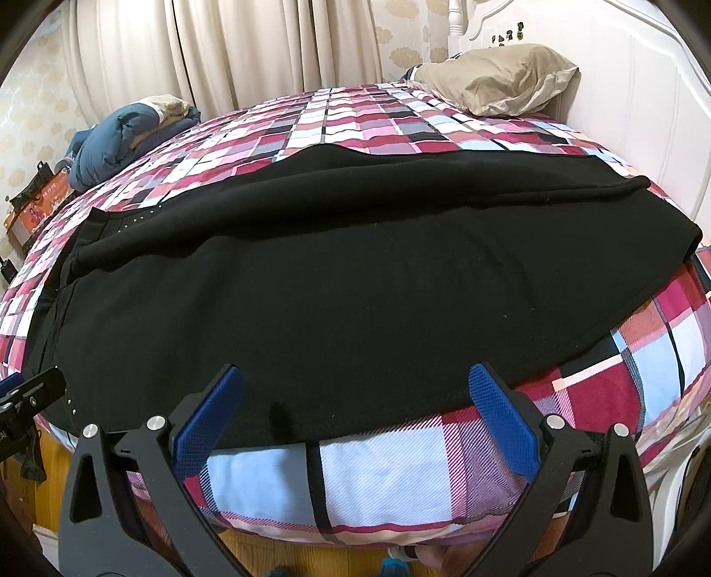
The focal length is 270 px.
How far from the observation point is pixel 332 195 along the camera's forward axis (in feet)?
0.674

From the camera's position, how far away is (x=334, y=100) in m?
0.722

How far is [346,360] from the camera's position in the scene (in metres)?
0.139

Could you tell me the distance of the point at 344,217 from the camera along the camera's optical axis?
214mm

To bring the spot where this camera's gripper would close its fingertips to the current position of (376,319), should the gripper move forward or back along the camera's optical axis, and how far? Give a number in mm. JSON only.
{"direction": "forward", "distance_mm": 23}

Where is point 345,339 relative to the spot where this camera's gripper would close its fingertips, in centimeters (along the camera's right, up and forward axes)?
(-0.6, 0.8, 1.7)

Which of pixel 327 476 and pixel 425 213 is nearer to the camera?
pixel 327 476

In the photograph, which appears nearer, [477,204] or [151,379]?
[151,379]

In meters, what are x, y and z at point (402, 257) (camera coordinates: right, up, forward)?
(0.032, 0.020, 0.181)

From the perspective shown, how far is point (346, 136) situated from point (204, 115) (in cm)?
146.7

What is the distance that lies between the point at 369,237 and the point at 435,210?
6.3cm

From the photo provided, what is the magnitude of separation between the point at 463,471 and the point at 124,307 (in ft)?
0.902

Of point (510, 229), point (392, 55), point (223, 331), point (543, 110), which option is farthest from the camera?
point (392, 55)

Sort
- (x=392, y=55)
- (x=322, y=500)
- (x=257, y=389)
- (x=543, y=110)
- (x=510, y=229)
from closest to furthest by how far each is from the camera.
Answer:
(x=322, y=500), (x=257, y=389), (x=510, y=229), (x=543, y=110), (x=392, y=55)

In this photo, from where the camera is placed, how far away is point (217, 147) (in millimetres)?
519

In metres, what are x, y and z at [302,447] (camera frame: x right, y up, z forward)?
(-0.025, -0.079, 0.117)

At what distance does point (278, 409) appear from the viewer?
4.96 inches

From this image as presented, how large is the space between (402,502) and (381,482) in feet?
0.050

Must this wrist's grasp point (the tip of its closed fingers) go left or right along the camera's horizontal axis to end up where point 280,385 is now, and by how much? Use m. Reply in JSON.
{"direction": "left", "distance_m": 0.040}

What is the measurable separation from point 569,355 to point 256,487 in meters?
0.187

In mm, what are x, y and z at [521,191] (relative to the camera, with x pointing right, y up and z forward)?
(156, 89, 211)

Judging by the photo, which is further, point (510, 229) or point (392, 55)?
point (392, 55)

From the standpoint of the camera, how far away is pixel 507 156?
0.290 metres

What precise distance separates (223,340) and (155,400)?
0.064 meters

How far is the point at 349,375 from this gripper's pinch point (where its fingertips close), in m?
0.010

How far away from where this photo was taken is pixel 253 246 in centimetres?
20.5

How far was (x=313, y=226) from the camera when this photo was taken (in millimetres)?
213
